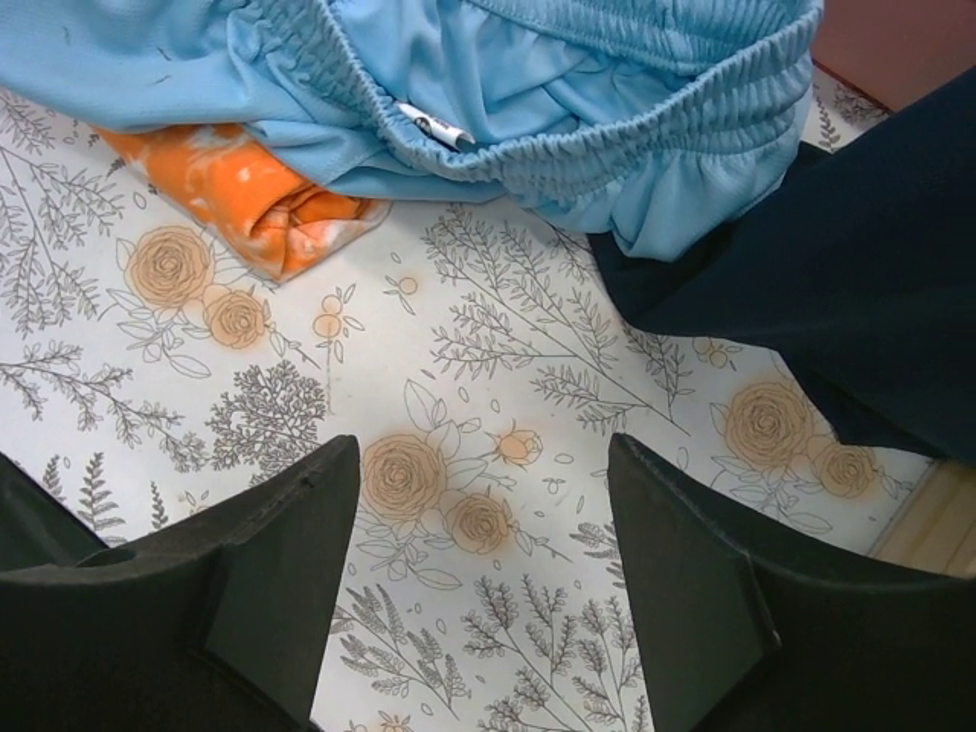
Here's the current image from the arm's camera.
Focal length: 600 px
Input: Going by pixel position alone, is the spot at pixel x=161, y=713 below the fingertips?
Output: yes
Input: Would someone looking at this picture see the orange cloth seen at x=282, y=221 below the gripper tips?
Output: no
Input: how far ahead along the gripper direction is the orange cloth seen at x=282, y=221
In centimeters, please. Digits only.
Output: 13.0
